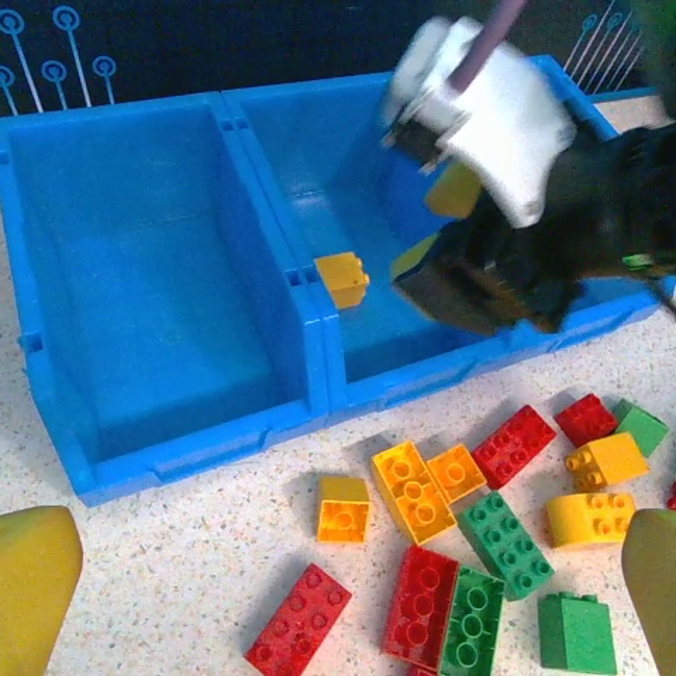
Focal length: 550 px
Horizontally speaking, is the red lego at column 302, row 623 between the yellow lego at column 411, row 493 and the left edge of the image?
yes
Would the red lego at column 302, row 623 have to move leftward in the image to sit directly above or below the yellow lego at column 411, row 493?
no
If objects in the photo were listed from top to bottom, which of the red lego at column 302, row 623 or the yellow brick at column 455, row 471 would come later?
the red lego
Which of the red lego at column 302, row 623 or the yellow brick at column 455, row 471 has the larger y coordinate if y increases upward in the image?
the yellow brick
